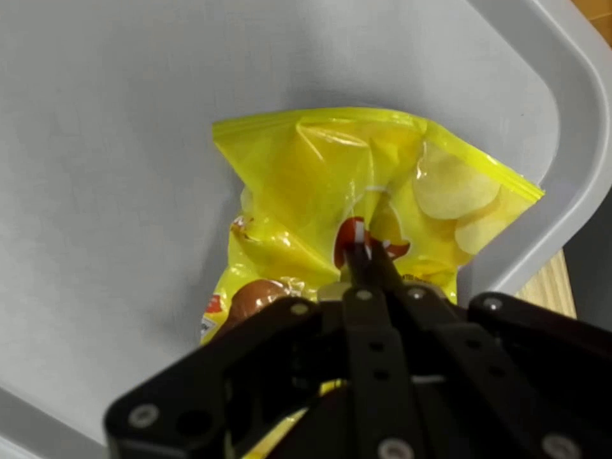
**Question:** What's the camera depth reading for the bag at (313,159) in centimeters? Roughly is fine.
**Answer:** 17 cm.

**Question:** depth from camera for point (520,269)
Give it in centimeters. Roughly is fine.
**Answer:** 21 cm.

**Question:** From this vantage point, how far off is point (25,403) in centimeters? Roughly is fine.
**Answer:** 22 cm.

**Question:** What distance separates point (317,58) from the camera in centimeters? Roughly is fine.
**Answer:** 19 cm.

**Question:** Could you check if point (340,240) is closer to the camera than 7.6 cm?
**Answer:** No.

**Question:** Tell me how far into the scene point (197,88) sits, measured from the camera. Give it in centimeters. Roughly is fine.
**Answer:** 19 cm.

**Question:** How far is the bag at (313,159) located from point (197,88) in centimeters? Roughly is fine.
**Answer:** 6 cm.

**Question:** Not the pixel distance, the real one: how far is point (317,58) from point (98,163) in centimeters? Roughly is fine.
**Answer:** 10 cm.

